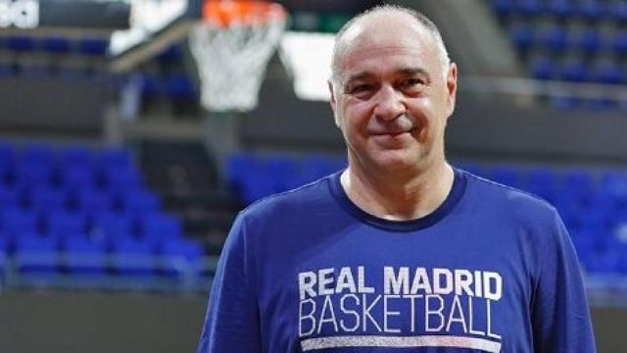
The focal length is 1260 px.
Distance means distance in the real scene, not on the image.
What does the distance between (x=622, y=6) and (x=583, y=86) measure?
1.85m

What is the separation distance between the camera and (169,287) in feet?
28.4

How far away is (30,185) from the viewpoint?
11.1m

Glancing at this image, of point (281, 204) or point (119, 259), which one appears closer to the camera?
point (281, 204)

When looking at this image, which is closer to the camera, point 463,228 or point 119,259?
point 463,228

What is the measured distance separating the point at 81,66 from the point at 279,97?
2206 mm

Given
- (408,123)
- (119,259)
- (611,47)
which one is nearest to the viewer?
(408,123)

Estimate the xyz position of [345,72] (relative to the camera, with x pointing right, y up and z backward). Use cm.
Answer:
(5, 16, -188)

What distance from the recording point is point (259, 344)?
6.40 feet

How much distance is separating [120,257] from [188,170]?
3.21 metres

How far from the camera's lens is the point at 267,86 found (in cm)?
1353

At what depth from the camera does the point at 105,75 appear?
1317cm

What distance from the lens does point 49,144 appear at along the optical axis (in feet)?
42.7

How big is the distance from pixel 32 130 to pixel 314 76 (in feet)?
10.3

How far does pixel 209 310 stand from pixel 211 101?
376 inches

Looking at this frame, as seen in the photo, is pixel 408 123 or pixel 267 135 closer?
pixel 408 123

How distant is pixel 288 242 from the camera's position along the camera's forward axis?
6.37 ft

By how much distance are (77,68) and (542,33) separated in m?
5.61

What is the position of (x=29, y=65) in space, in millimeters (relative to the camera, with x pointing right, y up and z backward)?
(-3064, 1201, -13562)

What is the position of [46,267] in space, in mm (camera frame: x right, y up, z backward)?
(-1929, -655, -9070)

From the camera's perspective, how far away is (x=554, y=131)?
1394 cm

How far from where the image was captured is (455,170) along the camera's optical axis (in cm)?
201

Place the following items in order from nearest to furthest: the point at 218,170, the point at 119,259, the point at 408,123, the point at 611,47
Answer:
the point at 408,123
the point at 119,259
the point at 218,170
the point at 611,47
